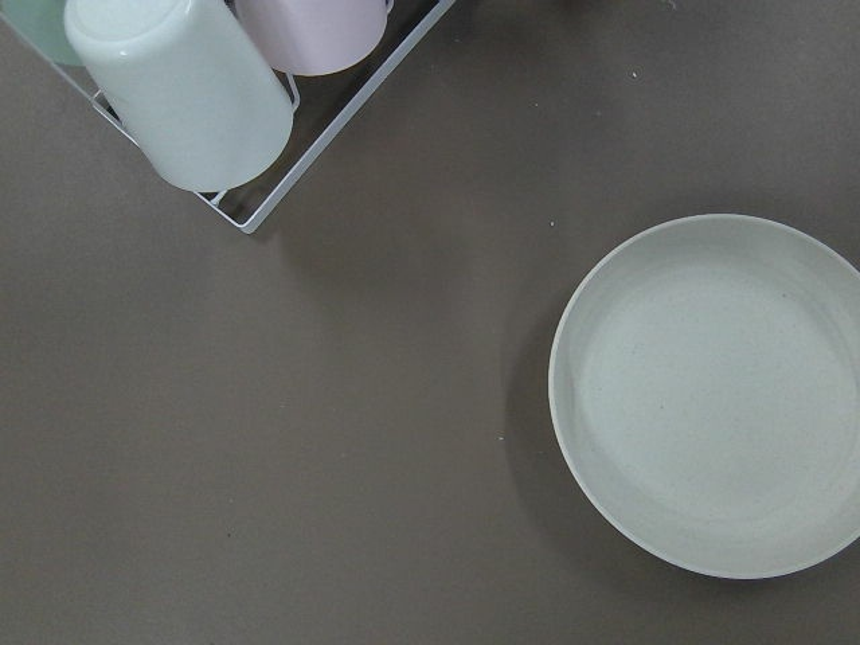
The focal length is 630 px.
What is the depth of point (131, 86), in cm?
24.4
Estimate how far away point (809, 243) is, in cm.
35.3
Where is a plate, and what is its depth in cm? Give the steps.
Pixel: (706, 356)
Edges: (704, 215), (704, 573)
Size in pixels = 573 - 215 = 358 px
Real size: about 19.6 cm
Depth = focal length * real size / size in pixels = 630 * 19.6 / 358 = 34.5 cm
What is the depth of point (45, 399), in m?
0.379
